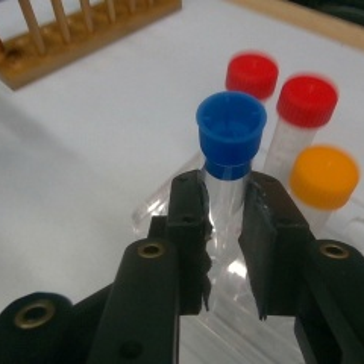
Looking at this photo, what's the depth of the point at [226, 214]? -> 3.7 inches
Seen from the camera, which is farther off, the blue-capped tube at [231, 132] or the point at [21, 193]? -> the point at [21, 193]
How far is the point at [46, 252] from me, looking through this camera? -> 8.7 inches
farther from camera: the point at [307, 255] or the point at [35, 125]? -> the point at [35, 125]
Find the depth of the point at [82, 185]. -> 10.0 inches
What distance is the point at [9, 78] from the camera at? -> 12.6 inches
